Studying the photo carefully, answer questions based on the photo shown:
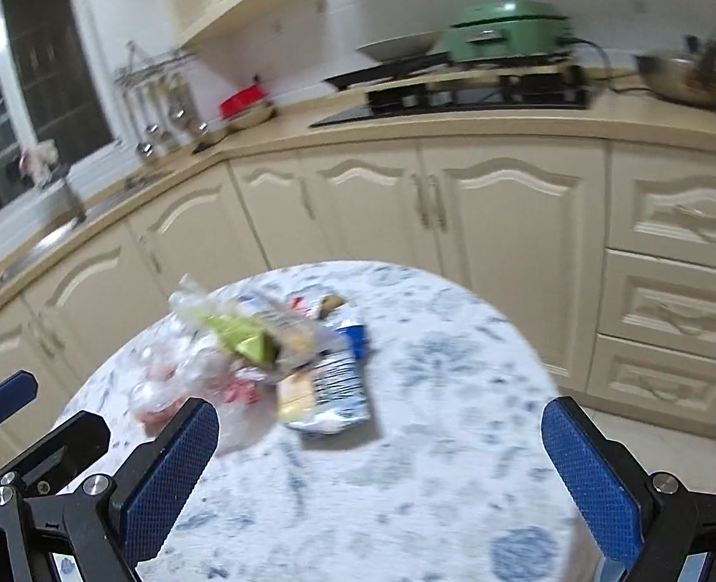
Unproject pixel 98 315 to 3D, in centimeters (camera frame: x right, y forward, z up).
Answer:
(-82.5, 104.1, -7.7)

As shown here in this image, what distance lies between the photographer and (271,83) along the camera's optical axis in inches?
66.91

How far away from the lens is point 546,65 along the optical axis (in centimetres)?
61.2

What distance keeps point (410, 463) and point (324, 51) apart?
64.16 inches

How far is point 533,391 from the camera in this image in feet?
0.861

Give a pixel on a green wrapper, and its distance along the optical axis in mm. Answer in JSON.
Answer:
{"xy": [243, 340], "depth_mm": 325}

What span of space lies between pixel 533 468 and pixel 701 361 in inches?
29.75

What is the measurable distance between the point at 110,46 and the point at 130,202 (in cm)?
96.4

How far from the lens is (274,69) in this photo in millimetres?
1628

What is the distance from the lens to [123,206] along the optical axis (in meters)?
1.056

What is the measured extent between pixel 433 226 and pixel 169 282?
88.3 cm

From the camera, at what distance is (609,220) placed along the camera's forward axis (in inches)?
24.17

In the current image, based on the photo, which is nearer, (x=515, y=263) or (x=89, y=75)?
(x=515, y=263)

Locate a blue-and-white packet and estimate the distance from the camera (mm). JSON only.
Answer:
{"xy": [332, 391], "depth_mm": 291}

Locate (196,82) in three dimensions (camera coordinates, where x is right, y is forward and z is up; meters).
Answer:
(-0.809, 1.618, 1.025)

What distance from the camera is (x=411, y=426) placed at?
0.895 ft

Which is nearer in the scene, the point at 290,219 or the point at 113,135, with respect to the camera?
the point at 290,219

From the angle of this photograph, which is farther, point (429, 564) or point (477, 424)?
point (477, 424)

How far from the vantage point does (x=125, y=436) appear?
1.108 feet
